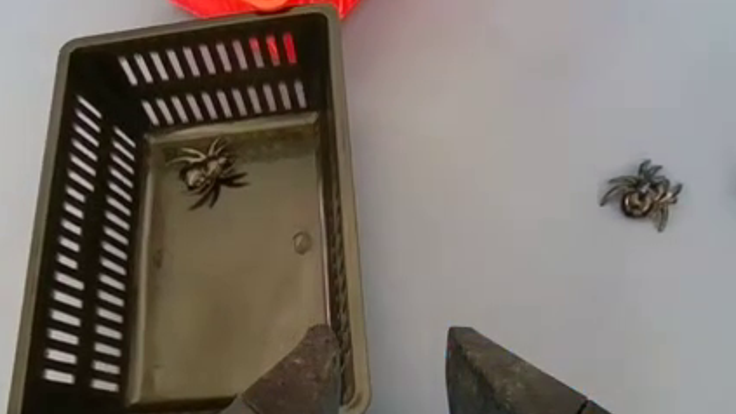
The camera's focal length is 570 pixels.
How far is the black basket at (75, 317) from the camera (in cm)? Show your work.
Real span ≈ 11.2 cm
Opposite edges: (34, 237), (353, 211)
Apparent span = √((353 − 34)² + (237 − 211)²) = 320 px
Distance from the camera = focal length × real span ÷ apparent span = 570 × 11.2 ÷ 320 = 19.9 cm
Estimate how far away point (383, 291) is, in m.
0.229
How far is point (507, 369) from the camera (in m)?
0.084
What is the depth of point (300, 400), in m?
0.074
